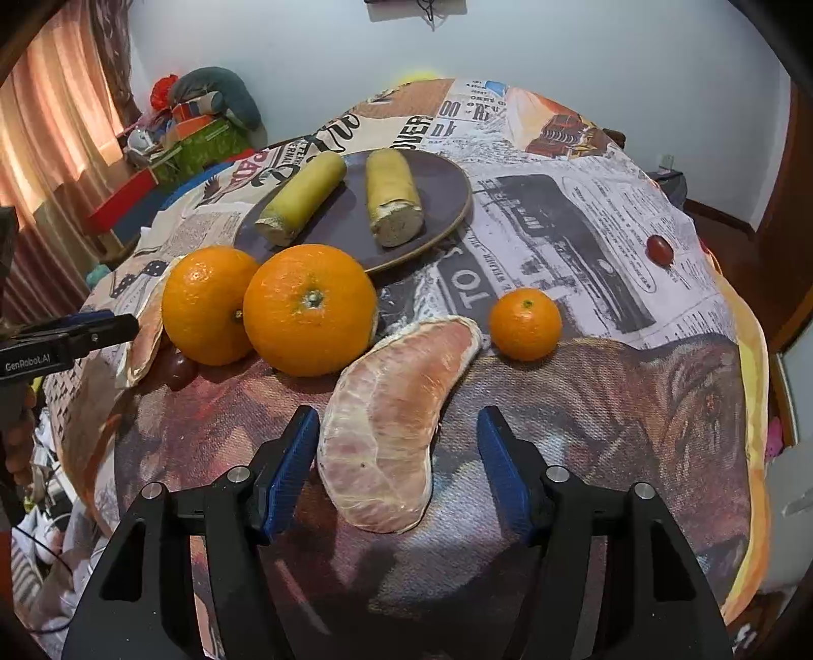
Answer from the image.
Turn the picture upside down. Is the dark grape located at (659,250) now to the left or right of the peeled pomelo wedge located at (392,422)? Left.
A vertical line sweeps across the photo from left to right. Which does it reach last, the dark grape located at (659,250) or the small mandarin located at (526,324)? The dark grape.
